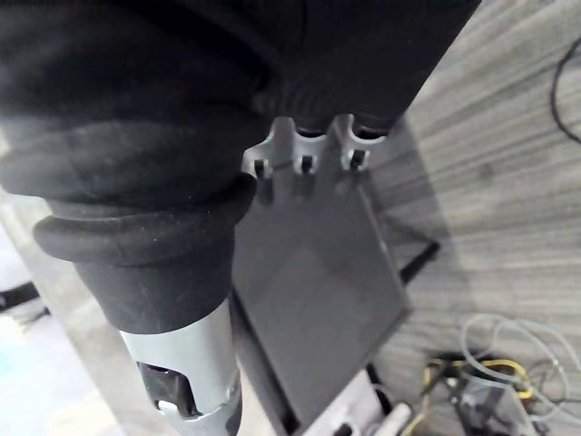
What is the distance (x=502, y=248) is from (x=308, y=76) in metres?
0.703

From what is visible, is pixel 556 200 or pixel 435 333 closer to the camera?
pixel 556 200

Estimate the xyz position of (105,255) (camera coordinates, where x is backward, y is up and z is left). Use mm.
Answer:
(-52, -5, 34)

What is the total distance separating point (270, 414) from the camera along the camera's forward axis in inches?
13.63

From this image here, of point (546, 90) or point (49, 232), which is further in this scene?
point (546, 90)

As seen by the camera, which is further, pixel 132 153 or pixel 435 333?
pixel 435 333

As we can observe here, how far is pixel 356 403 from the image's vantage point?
98.4cm

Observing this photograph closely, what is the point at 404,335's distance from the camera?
35.29 inches

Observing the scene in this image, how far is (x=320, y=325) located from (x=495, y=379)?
58.4cm

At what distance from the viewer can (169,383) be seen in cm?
7.6

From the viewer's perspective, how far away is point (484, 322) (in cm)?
68.0

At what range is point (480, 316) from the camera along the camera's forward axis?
2.233ft

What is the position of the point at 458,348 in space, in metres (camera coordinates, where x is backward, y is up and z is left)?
(-0.765, -0.336, -0.498)

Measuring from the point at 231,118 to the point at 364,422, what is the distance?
122.5 centimetres

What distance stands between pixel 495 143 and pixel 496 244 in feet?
0.714

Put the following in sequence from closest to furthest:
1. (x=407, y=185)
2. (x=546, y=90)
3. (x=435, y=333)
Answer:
(x=546, y=90) → (x=407, y=185) → (x=435, y=333)

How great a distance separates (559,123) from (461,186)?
0.188 metres

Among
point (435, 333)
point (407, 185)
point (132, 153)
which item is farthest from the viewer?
point (435, 333)

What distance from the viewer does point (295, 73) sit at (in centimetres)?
6.3

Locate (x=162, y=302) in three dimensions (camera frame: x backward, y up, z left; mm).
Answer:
(-60, -16, 26)

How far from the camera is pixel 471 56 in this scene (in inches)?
19.42

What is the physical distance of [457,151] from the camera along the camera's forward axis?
57.3 cm

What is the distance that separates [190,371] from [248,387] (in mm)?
304
